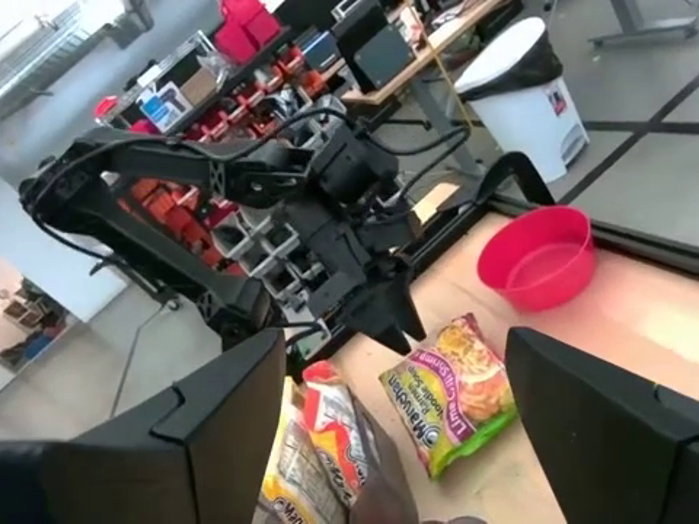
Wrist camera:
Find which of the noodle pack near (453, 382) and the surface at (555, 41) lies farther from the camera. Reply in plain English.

It would be the surface at (555, 41).

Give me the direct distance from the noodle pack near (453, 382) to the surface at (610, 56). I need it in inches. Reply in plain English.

I get 117.8 inches.

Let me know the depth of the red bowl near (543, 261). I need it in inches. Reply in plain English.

20.3 inches.

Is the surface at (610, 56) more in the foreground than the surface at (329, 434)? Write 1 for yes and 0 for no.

0

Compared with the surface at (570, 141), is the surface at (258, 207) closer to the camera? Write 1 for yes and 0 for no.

1

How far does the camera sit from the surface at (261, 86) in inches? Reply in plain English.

80.8 inches.

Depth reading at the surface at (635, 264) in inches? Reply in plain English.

About 17.1 inches.

